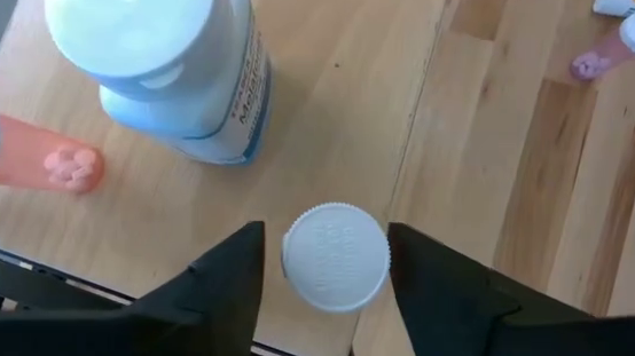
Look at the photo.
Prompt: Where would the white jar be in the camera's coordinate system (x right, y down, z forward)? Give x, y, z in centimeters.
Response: (-2.7, -2.4, 8.1)

